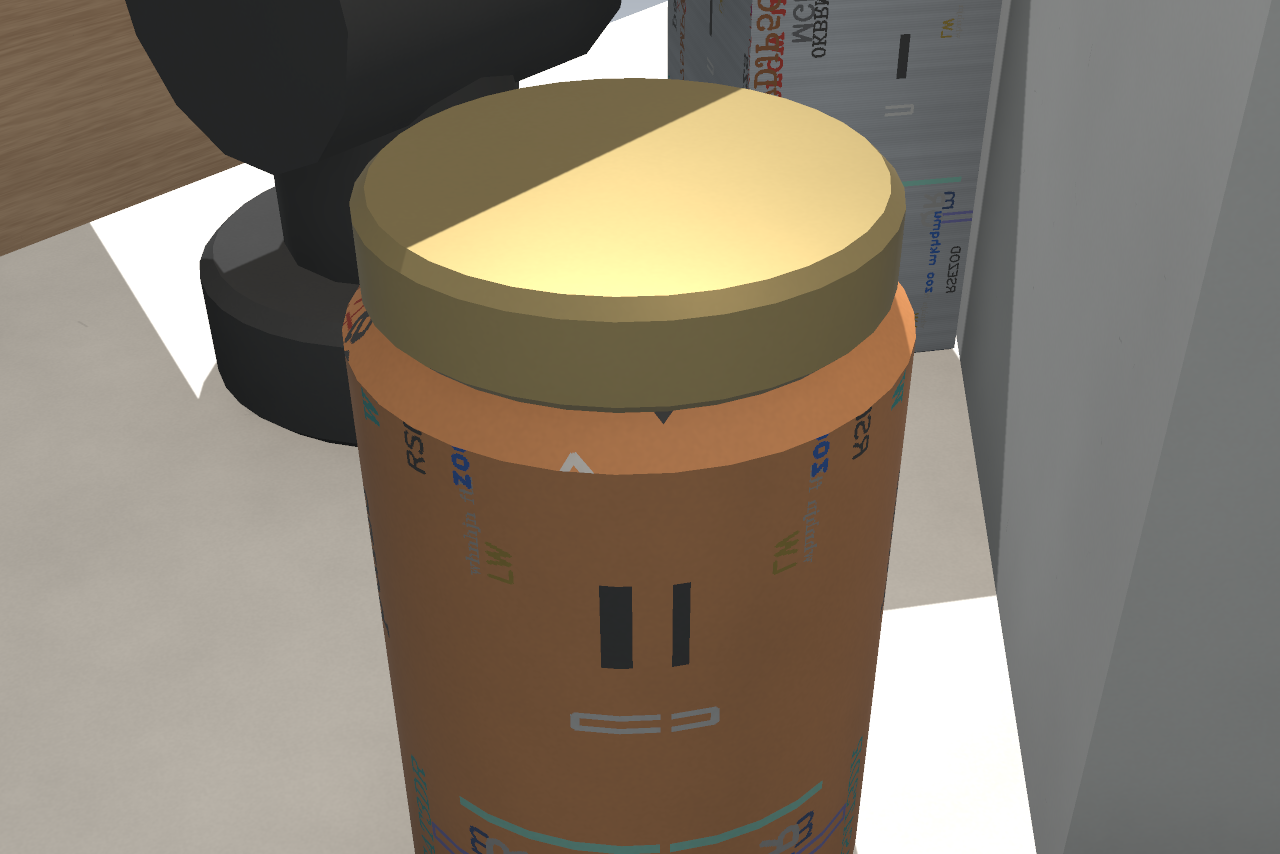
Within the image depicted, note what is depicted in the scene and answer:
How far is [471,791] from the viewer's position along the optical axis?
20.0 centimetres

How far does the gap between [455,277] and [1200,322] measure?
8.9cm

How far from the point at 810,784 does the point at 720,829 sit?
0.050 ft

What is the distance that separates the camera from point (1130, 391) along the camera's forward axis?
7.85 inches

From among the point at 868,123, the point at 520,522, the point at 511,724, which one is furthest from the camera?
the point at 868,123

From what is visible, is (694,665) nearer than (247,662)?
Yes

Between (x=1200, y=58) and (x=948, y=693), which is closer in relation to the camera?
(x=1200, y=58)

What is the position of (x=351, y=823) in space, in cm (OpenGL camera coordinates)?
(-5.1, -7.0, -25.2)

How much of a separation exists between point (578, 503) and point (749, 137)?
2.30 inches

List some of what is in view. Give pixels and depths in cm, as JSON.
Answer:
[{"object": "jar", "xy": [630, 463], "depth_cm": 16.1}]

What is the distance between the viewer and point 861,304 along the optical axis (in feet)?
0.547

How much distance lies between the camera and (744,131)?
191 millimetres

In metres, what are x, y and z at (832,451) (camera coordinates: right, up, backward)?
(0.023, -0.003, -0.169)

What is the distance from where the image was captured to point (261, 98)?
30.9 centimetres

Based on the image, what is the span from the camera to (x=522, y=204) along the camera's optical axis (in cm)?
17.3

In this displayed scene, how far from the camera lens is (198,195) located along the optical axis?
47.1 centimetres

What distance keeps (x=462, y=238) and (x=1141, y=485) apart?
96mm

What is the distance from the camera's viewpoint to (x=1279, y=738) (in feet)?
0.680
